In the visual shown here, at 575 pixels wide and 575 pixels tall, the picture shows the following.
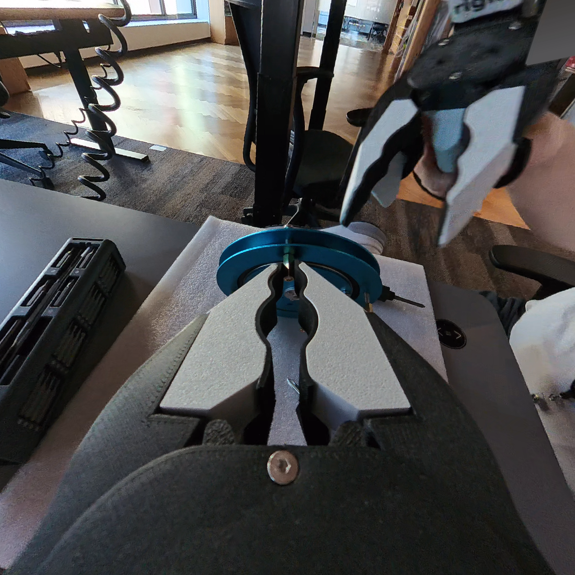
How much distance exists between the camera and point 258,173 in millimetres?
660

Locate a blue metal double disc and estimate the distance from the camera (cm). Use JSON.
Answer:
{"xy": [299, 250], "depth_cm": 14.4}

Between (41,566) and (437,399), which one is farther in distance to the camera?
(437,399)

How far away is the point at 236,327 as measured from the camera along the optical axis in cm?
9.0

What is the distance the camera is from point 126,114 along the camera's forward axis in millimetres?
2345

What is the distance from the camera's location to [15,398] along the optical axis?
14.9cm

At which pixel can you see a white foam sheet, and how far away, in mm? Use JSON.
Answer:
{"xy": [196, 279], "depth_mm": 265}

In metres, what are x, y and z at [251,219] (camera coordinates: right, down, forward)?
(-0.203, -0.378, 1.436)

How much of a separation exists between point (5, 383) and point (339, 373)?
0.20m

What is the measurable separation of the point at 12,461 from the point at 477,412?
32.1 centimetres

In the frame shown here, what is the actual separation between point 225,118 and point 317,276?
3100 millimetres

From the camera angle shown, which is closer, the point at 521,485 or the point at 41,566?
the point at 41,566

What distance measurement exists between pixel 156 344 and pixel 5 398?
0.09m

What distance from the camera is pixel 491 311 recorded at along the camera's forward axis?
0.29 m

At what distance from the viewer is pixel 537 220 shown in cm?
27.1

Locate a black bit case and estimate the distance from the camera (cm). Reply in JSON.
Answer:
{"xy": [44, 329], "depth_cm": 18.3}

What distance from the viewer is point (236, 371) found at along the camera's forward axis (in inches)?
2.92

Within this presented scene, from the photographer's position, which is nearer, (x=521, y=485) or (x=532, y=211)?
(x=521, y=485)

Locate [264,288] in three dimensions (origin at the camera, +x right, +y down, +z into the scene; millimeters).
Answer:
(-10, 0, 110)

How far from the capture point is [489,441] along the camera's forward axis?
0.638 ft
